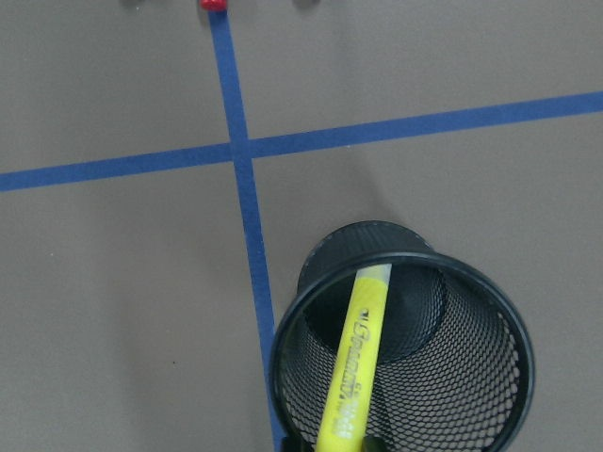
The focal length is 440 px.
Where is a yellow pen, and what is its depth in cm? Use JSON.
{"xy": [357, 357], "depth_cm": 16.9}
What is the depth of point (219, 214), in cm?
24.0
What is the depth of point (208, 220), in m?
0.241
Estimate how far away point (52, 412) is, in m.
0.264
